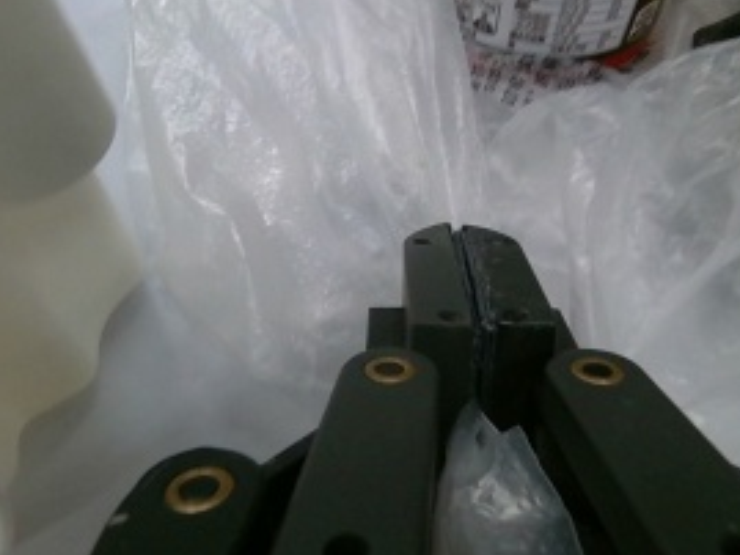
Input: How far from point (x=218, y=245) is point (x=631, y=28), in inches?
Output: 4.2 inches
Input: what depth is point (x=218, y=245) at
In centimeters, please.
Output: 10.9 centimeters
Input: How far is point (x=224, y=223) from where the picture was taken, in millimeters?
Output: 111 millimeters
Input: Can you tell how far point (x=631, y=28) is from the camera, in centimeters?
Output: 13.5 centimeters
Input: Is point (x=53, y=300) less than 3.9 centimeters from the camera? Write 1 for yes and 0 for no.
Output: 0
